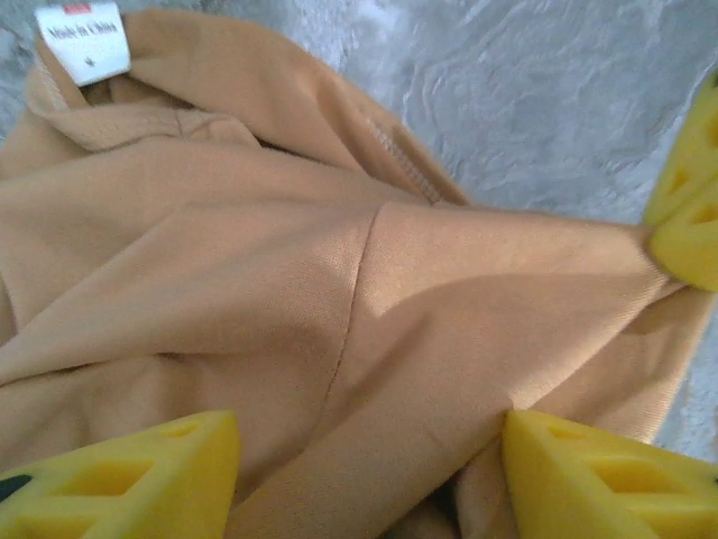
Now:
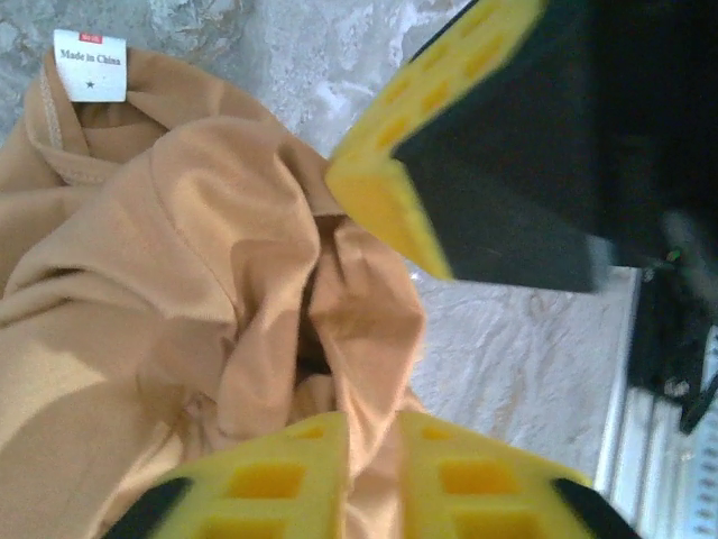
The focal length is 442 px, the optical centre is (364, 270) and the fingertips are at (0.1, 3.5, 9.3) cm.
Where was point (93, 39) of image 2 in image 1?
[81, 10]
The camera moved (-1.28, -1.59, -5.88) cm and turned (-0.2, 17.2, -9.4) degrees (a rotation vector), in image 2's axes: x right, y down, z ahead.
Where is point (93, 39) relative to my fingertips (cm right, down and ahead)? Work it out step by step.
Match in image 1: (81, 10)
Lens distortion: small
Corrected for the turn = (81, 10) rotated by (0.2, -17.2, 9.4) degrees = (-91, -133)
Shift in x = -91 − 93 = -184 px
Pixels from centre = -91 − 364 = -455 px
Depth = (focal length × move right − pixels from centre × move ahead) / shift = (442 × (-1.28) − (-455) × (-5.88)) / (-184) = (-565.76 − 2675.4) / (-184) = -3241.16 / (-184) = 17.6 cm
Right of the camera ≈ -10.9 cm
Down from the camera ≈ -9.3 cm
Offset = (right, down, depth) − fingertips = (-10.9, -9.3, 17.6) − (0.1, 3.5, 9.3) = (-11.0, -12.8, 8.3) cm
Between the fingers? no
